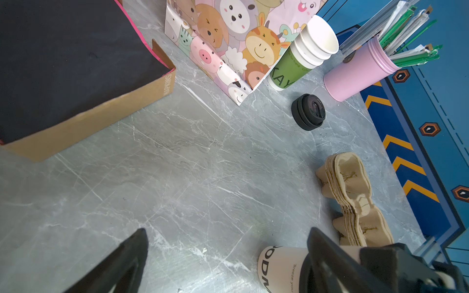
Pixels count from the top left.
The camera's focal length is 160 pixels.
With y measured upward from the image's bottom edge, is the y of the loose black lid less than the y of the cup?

no

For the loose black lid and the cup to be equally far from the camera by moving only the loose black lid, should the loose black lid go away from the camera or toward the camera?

toward the camera

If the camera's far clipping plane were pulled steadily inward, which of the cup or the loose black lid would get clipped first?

the loose black lid

